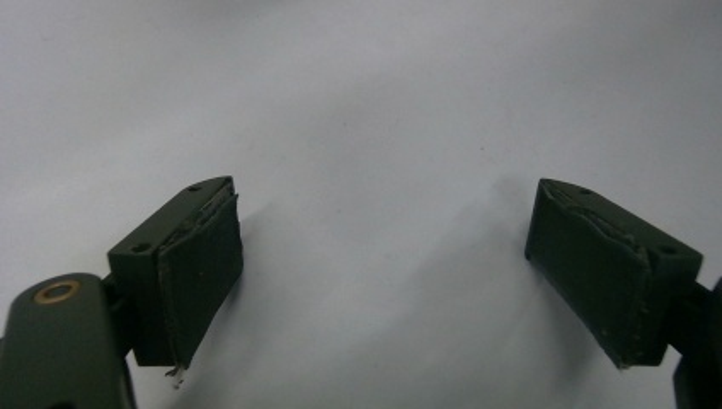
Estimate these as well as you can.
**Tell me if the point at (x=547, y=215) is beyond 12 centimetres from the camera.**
No

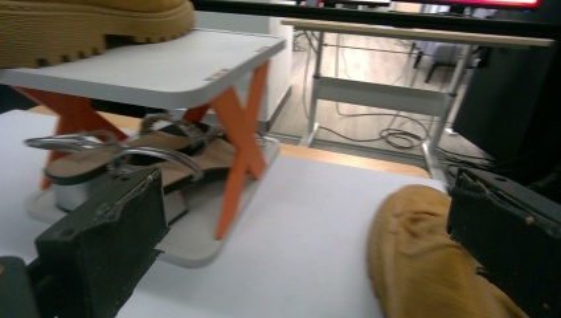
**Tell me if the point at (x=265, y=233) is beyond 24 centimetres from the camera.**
Yes

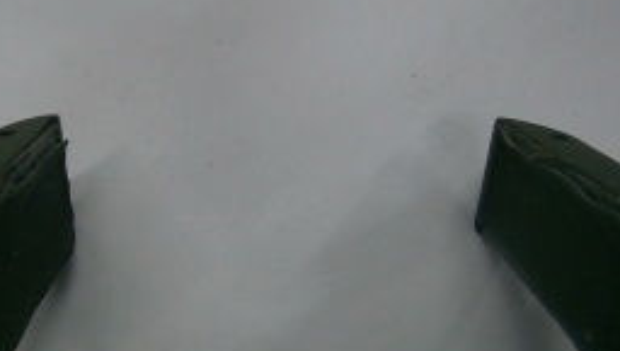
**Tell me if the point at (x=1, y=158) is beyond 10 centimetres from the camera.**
No

